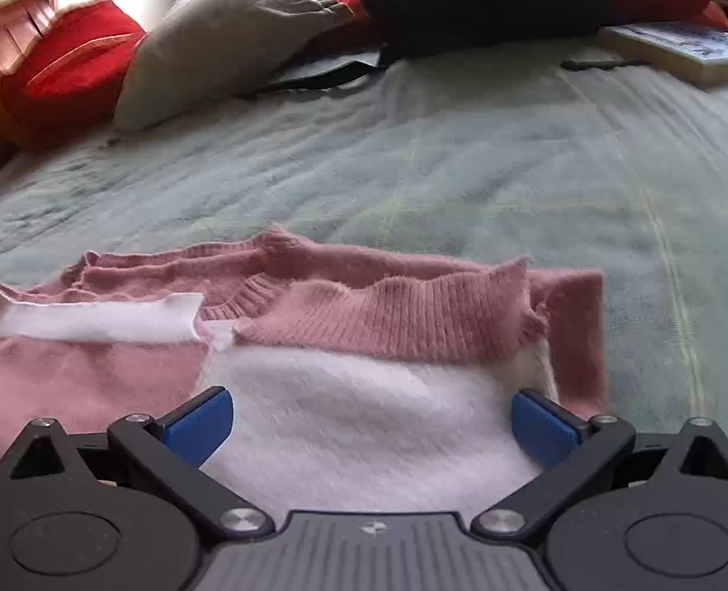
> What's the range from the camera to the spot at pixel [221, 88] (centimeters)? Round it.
approx. 63cm
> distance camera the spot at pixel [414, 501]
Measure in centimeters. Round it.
approx. 13cm
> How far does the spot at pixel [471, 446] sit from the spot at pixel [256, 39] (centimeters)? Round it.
approx. 67cm
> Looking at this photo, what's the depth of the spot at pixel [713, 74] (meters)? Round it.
approx. 0.36m
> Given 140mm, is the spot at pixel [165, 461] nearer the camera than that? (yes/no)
yes
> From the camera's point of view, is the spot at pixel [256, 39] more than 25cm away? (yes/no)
yes
